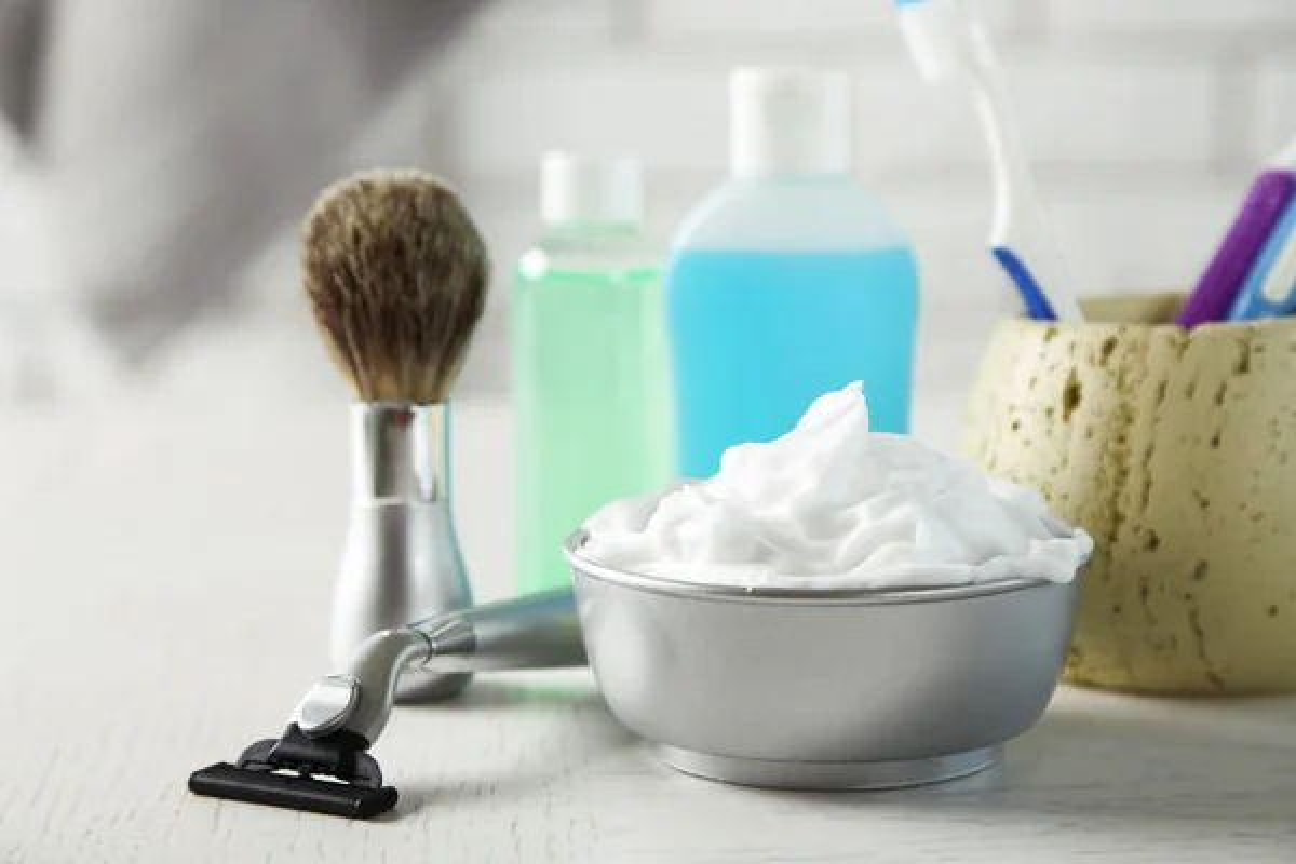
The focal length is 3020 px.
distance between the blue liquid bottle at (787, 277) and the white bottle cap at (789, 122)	4.1 cm
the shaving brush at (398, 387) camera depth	72.1 cm
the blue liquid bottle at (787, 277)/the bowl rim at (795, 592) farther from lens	the blue liquid bottle
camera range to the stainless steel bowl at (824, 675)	62.7 cm
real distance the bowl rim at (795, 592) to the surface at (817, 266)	16.6 cm
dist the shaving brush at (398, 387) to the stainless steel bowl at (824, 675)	14.7 cm
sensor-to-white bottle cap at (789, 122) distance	75.4 cm
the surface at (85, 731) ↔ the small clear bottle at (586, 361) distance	17.4 cm
